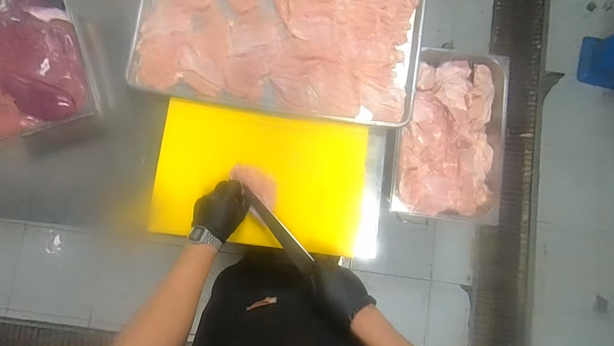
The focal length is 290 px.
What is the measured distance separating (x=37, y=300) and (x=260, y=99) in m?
1.606

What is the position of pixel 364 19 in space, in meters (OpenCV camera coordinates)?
(0.137, -0.365, 0.684)

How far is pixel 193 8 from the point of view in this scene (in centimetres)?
68.9

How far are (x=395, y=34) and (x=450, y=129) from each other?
0.358m

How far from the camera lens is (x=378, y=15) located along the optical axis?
0.680 meters

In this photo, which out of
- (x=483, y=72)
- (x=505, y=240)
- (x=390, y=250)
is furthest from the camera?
(x=505, y=240)

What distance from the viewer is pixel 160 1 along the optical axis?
689 mm

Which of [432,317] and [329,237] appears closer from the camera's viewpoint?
[329,237]

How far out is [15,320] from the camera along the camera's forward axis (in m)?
1.367

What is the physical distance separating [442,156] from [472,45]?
1024 mm

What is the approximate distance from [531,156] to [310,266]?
152.9 centimetres

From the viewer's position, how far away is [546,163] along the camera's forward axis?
203.3 cm

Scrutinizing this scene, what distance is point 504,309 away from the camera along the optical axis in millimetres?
1520

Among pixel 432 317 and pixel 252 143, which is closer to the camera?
pixel 252 143

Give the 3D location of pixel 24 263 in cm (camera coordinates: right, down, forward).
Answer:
(-138.2, 44.4, 141.2)

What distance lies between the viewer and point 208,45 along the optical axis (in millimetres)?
678

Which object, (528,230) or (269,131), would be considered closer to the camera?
(269,131)

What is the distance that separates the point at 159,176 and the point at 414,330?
4.387 feet

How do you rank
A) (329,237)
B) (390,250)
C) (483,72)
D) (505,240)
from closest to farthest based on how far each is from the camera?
(329,237) < (483,72) < (390,250) < (505,240)

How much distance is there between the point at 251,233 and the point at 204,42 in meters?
0.455

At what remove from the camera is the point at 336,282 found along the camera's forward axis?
0.514 m

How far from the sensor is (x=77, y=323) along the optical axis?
1405 millimetres

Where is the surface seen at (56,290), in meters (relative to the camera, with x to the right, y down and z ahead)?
(-1.236, 0.578, 1.424)
